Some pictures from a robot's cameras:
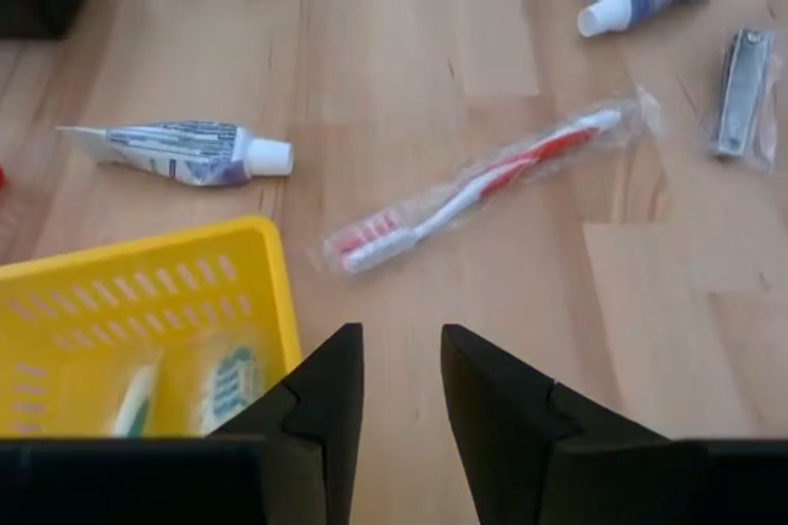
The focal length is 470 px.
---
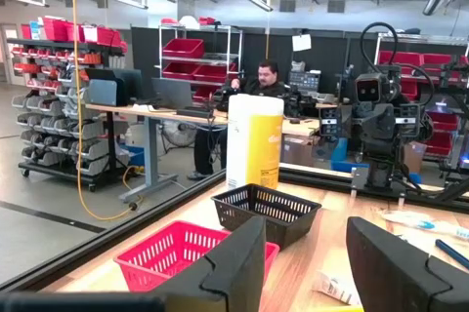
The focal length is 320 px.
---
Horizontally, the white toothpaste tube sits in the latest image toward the right.
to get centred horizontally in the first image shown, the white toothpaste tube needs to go right.
